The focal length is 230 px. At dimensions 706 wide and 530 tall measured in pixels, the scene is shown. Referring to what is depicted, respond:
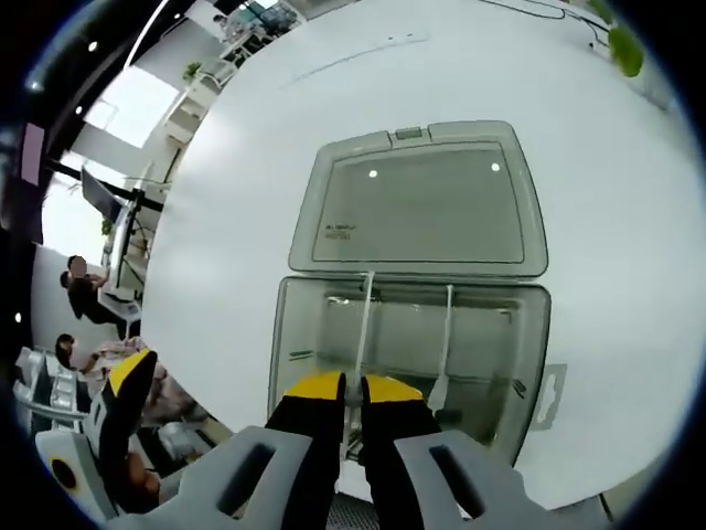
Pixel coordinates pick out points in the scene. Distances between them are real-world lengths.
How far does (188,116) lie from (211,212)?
14.739 ft

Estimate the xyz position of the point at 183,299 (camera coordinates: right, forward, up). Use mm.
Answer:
(-284, 312, -49)

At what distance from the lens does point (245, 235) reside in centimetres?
25.7

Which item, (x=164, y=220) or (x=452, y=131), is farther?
(x=164, y=220)

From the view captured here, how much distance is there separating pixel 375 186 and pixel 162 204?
93.9 cm

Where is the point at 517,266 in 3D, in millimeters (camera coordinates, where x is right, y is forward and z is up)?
(86, 101, 2)

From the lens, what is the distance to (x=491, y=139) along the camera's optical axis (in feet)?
0.410

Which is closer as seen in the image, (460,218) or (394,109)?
(460,218)

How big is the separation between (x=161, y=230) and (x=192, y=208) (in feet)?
0.736

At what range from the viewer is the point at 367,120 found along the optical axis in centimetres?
21.3

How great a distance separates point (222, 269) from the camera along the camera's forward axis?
26.8 cm

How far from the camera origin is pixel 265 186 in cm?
26.2

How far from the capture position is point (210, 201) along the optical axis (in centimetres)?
33.2

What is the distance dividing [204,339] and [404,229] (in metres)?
0.290

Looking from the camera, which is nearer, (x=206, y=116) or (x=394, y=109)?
(x=394, y=109)

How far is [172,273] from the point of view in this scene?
35.8 cm

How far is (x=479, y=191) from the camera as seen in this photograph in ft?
0.411
